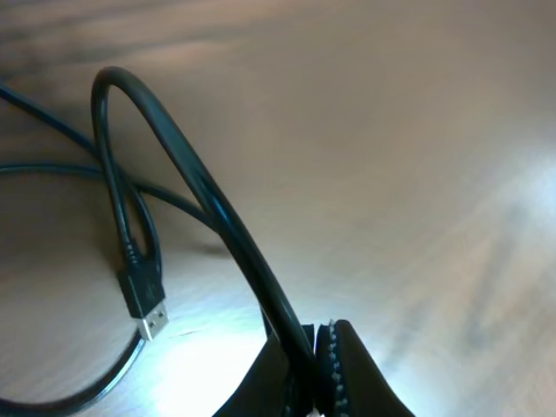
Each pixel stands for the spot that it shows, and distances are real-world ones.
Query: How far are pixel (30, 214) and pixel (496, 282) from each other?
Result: ~259 millimeters
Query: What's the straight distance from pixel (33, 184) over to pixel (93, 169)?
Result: Straight line: 22 millimeters.
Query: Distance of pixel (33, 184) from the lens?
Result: About 158 millimeters.
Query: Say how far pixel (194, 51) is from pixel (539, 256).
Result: About 261 millimeters apart.
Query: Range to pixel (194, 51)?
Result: Estimated at 182 millimeters.
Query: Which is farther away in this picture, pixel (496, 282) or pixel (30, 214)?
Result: Pixel (496, 282) is farther.
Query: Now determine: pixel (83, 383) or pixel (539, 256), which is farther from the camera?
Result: Pixel (539, 256).
